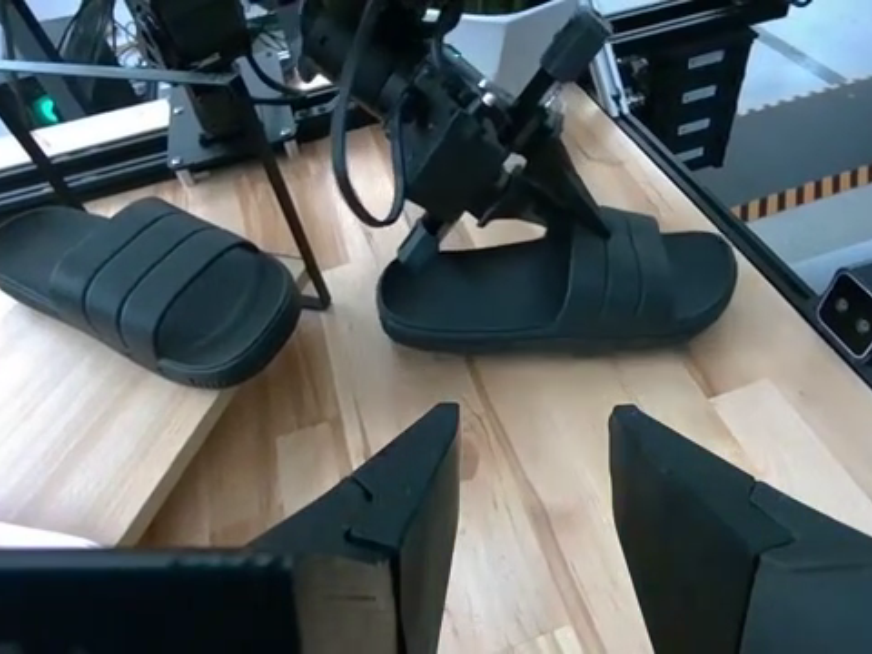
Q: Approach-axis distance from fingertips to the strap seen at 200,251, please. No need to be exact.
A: 10 inches
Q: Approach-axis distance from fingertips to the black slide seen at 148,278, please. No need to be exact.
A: 9 inches
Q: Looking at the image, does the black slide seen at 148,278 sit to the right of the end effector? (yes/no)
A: no
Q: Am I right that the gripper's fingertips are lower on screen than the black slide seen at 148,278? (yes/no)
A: yes
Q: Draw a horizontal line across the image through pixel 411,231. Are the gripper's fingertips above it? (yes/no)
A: no
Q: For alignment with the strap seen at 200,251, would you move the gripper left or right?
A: left
